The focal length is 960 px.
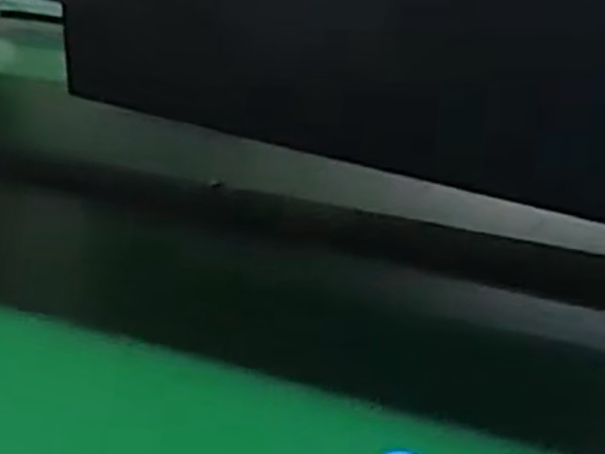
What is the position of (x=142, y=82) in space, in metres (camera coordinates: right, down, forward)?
(-0.134, -0.122, 0.798)

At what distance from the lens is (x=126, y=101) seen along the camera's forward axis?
2.676 ft

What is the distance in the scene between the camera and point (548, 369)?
843 millimetres

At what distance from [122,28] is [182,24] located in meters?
0.053

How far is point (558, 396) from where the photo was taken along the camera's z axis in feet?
2.754

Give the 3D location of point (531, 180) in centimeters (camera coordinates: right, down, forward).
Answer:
(16.0, -3.3, 67.1)

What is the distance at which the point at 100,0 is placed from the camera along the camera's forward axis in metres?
0.770

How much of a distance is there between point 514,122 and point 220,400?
0.285m

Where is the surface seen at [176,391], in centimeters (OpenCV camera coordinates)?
(-8.9, 11.5, 69.3)

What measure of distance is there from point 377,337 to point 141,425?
0.318m

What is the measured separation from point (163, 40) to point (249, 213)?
0.247 m

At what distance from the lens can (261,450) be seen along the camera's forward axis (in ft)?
2.202

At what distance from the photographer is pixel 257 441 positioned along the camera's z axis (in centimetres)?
67.3

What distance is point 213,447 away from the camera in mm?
677

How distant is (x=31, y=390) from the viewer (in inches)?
27.37

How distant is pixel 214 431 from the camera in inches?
26.79
